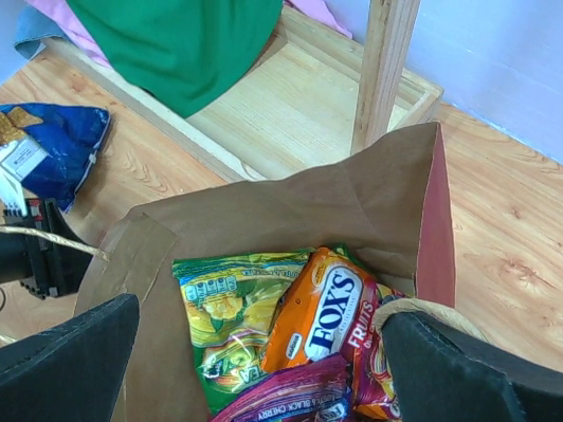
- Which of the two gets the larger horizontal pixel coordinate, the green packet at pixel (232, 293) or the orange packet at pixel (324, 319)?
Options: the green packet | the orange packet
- the orange packet
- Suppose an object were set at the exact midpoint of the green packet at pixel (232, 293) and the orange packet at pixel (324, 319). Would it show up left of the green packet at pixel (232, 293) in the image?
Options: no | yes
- no
